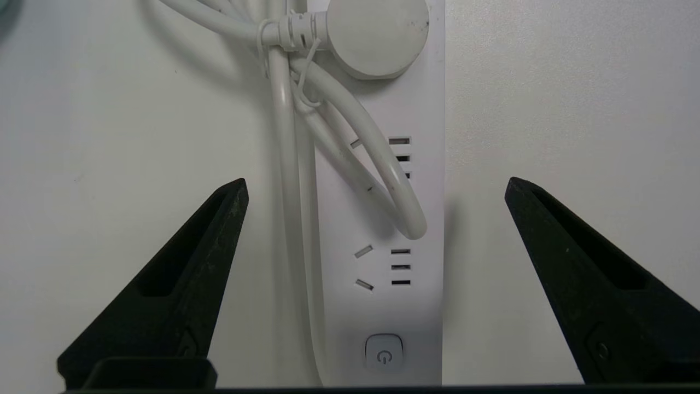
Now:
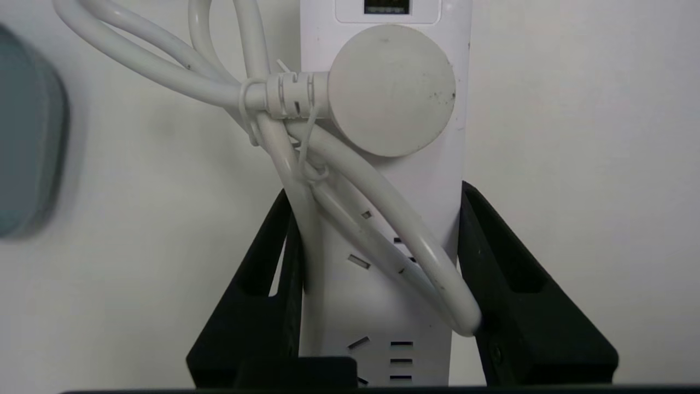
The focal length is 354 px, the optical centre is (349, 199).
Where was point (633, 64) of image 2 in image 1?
[474, 128]
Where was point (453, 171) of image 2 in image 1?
moved
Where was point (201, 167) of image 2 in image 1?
[31, 324]
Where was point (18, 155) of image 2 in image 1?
out of view
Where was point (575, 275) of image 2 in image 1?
[471, 359]
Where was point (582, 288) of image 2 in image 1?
[482, 370]
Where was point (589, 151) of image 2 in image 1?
[452, 229]
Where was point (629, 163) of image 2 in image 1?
[496, 233]
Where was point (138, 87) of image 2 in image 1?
out of view
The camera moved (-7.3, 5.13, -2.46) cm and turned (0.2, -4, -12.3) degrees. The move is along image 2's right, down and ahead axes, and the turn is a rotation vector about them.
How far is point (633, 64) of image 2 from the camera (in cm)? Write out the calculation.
Same point in image 1: (474, 128)
Lens distortion: small
Corrected for the turn = (474, 128) rotated by (-0.2, 4, 12.3) degrees = (515, 159)
Disparity in x = 515 - 633 = -118 px
Pixels from centre = 515 - 349 = 166 px
Depth = (focal length * move right - pixels from centre * move ahead) / disparity = (354 * (-7.3) - 166 * (-2.46)) / (-118) = (-2584.2 - (-408.36)) / (-118) = -2175.84 / (-118) = 18.4 cm
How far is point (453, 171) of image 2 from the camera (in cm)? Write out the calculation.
Same point in image 1: it moved, so can't triangulate
Estimated depth: about 11.5 cm
